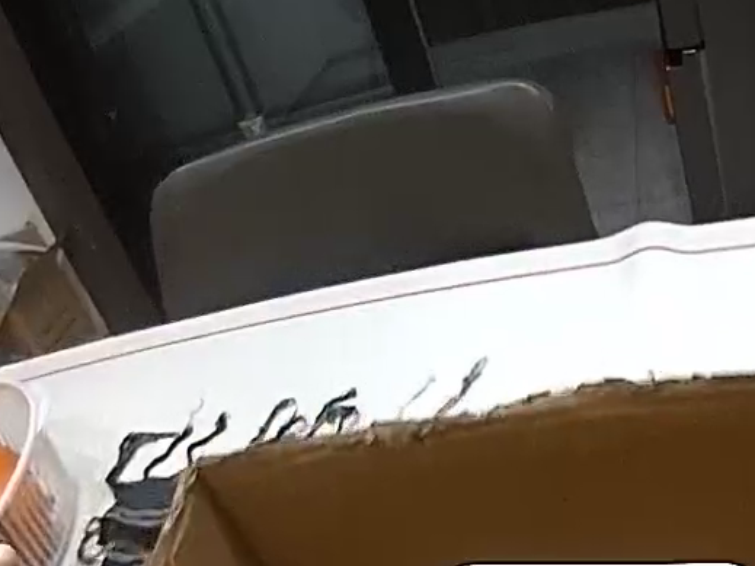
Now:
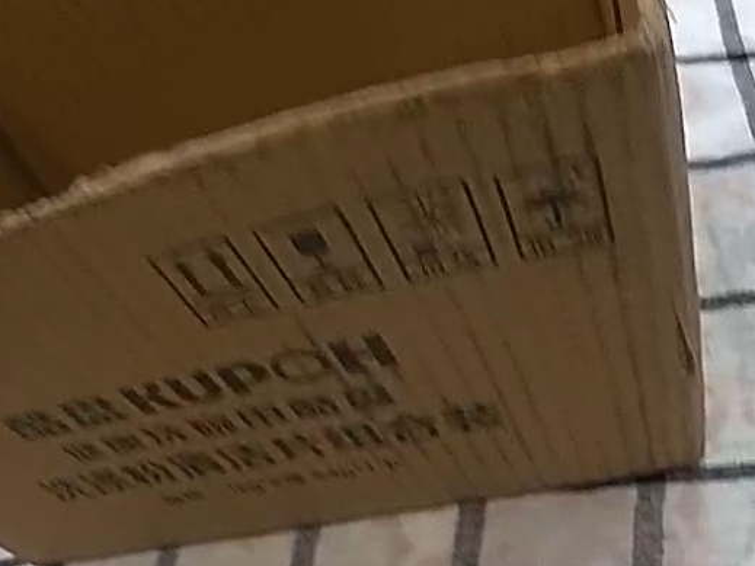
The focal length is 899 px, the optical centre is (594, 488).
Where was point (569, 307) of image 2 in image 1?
out of view
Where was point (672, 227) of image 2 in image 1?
out of view
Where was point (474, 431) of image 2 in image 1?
out of view
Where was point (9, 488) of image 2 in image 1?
out of view
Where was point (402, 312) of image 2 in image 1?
out of view
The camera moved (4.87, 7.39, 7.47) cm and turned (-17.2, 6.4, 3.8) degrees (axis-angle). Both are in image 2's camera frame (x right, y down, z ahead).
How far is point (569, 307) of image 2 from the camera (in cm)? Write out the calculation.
Same point in image 1: out of view, so can't triangulate
Depth by eye ~ 17.2 cm
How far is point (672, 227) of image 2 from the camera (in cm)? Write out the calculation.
Same point in image 1: out of view, so can't triangulate
Depth by eye ~ 15.6 cm
